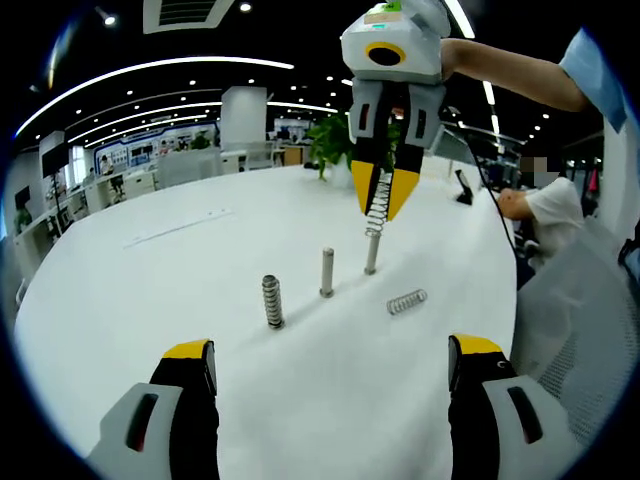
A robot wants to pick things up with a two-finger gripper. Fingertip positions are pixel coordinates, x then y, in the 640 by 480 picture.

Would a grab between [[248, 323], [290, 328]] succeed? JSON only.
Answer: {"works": false, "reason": "misses"}

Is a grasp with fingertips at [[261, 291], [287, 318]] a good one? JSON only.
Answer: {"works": true}

